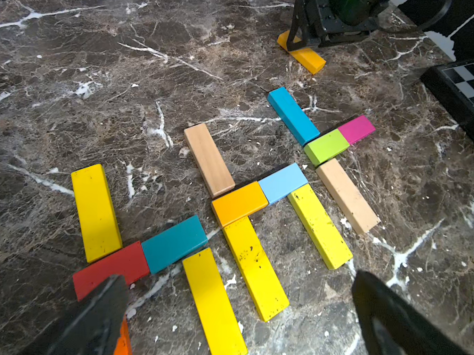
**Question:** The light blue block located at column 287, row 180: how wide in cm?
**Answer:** 2.9 cm wide.

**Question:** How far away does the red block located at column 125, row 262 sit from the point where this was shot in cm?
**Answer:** 21.7 cm or so.

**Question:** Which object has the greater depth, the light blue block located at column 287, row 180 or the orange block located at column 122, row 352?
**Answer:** The farther one is the light blue block.

